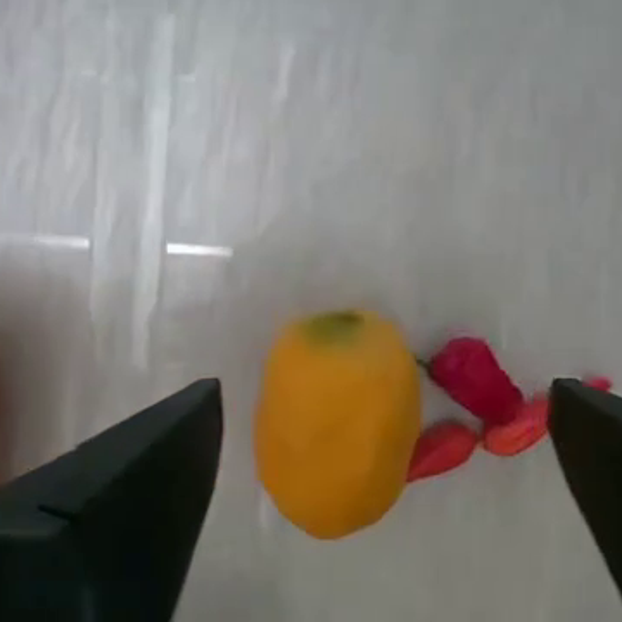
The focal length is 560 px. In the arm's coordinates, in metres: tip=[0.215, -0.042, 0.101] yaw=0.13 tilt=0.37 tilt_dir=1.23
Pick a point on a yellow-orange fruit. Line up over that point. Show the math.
Yellow-orange fruit: at (334, 420)
Where the gripper would land: (341, 378)
Offset right in the image ~ -0.003 m
Offset up in the image ~ -0.012 m
Image right, in the arm's axes = (cos(yaw), sin(yaw)) = (cos(0.13), sin(0.13)) = (0.992, 0.130)
Image up, in the arm's axes = (-sin(yaw), cos(yaw)) = (-0.130, 0.992)
Move = offset right * image right + offset up * image up = -0.003 * (0.992, 0.130) + (-0.012) * (-0.130, 0.992) = (-0.001, -0.012) m
Goal = tip + move = (0.215, -0.042) + (-0.001, -0.012) = (0.214, -0.054) m
Length of the move = sqrt((-0.001)**2 + (-0.012)**2) = 0.012 m
Lined up to begin with (within 0.02 m)? 0.012 < 0.02, so yes
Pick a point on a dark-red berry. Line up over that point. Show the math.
Dark-red berry: at (476, 375)
Where the gripper would land: (341, 378)
Offset right in the image ~ 0.057 m
Offset up in the image ~ -0.005 m
Image right, in the arm's axes = (cos(yaw), sin(yaw)) = (cos(0.13), sin(0.13)) = (0.992, 0.130)
Image up, in the arm's axes = (-sin(yaw), cos(yaw)) = (-0.130, 0.992)
Move = offset right * image right + offset up * image up = 0.057 * (0.992, 0.130) + (-0.005) * (-0.130, 0.992) = (0.057, 0.002) m
Goal = tip + move = (0.215, -0.042) + (0.057, 0.002) = (0.272, -0.040) m
Length of the move = sqrt(0.057**2 + 0.002**2) = 0.057 m
Lined up to begin with (within 0.02 m)? 0.057 >= 0.02, so no
